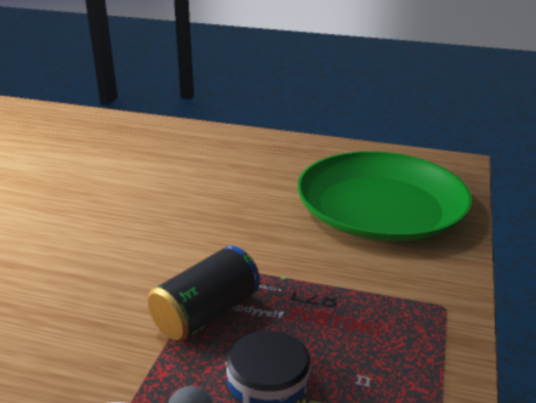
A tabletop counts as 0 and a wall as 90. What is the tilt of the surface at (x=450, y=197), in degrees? About 35 degrees.
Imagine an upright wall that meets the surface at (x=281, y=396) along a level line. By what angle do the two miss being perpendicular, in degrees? About 90 degrees.
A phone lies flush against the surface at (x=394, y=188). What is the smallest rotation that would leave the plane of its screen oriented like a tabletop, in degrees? About 0 degrees.
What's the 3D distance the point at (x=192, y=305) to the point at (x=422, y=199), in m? About 0.460 m.
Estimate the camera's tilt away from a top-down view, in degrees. About 60 degrees.
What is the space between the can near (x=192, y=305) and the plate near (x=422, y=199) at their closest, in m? About 0.164 m.
